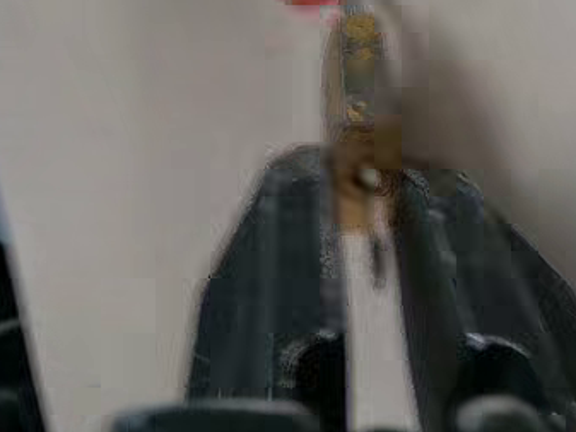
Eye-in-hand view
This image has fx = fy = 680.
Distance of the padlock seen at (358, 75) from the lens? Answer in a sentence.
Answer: It's roughly 10.3 cm from the lens.
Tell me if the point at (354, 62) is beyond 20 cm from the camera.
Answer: No.
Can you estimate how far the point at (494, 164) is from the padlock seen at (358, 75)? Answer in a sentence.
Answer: It comes to 2.5 cm.
